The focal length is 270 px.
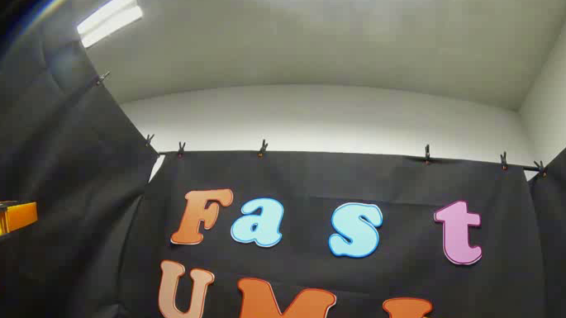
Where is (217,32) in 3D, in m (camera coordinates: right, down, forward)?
(-0.726, -1.430, 2.280)

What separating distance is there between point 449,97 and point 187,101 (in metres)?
2.88

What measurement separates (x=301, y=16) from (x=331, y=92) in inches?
36.71

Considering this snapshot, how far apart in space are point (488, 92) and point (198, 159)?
2579mm

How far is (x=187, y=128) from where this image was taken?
2.61 metres

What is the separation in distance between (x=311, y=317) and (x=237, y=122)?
207.7 centimetres

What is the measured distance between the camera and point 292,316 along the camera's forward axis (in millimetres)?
726

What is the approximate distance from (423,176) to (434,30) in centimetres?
162.2

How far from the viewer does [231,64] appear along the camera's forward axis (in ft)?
8.65

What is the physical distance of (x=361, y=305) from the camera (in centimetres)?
69.1

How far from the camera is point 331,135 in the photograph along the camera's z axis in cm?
210.1

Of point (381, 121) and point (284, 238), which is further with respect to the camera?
point (381, 121)

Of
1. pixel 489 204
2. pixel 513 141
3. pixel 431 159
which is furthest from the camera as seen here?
pixel 513 141

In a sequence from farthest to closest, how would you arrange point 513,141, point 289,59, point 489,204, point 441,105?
point 289,59 > point 441,105 > point 513,141 > point 489,204

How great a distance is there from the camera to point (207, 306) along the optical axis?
32.79 inches

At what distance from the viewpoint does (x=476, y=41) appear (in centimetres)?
157.6

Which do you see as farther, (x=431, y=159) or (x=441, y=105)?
(x=441, y=105)

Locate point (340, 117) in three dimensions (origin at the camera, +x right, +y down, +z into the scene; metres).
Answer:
(0.480, -0.412, 2.230)

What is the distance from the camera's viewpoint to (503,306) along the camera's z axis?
0.50 metres

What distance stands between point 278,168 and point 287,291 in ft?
2.03

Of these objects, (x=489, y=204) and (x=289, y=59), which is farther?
(x=289, y=59)

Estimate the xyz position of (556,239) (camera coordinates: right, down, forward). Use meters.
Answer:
(0.979, 0.286, 0.523)

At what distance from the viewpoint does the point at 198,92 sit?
3.06 m
